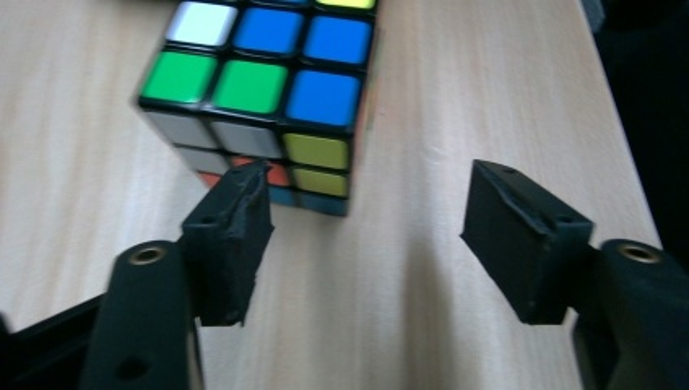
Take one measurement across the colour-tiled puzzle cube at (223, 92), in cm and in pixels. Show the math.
Actual span ≈ 5.6 cm
Endpoints: (143, 83), (364, 108)
Apparent span = √((364 - 143)² + (108 - 83)²) = 222 px
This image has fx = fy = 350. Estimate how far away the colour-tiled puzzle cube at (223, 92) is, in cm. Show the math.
Distance = focal length × actual span / apparent span = 350 × 5.6 / 222 = 8.8 cm
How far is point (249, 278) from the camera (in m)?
0.08
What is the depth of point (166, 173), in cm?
14.1
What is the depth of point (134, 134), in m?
0.15
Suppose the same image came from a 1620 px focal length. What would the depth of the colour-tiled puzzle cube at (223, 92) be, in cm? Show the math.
Distance = focal length × actual span / apparent span = 1620 × 5.6 / 222 = 40.9 cm
